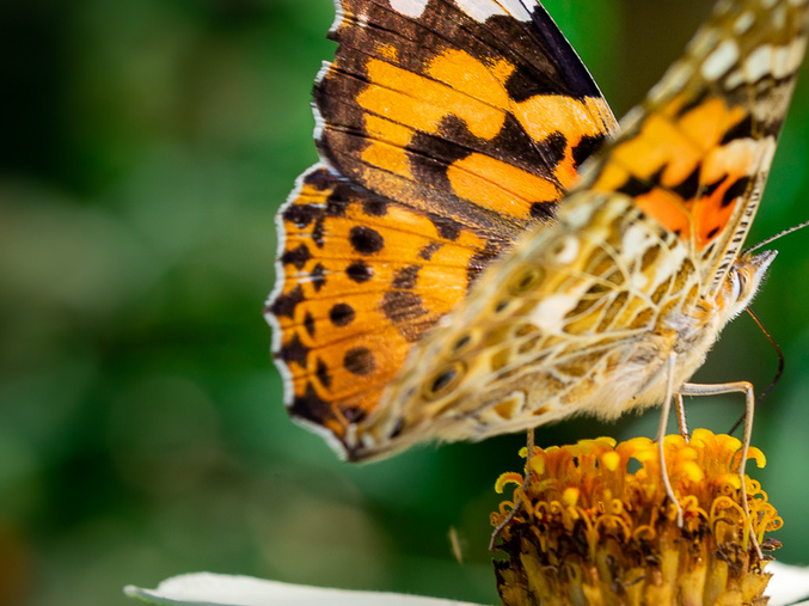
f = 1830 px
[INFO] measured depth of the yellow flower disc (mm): 102
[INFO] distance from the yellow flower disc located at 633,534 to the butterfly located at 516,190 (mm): 25
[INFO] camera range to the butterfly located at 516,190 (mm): 113
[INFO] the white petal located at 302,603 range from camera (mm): 100
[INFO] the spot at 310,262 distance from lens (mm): 108
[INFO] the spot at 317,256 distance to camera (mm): 109
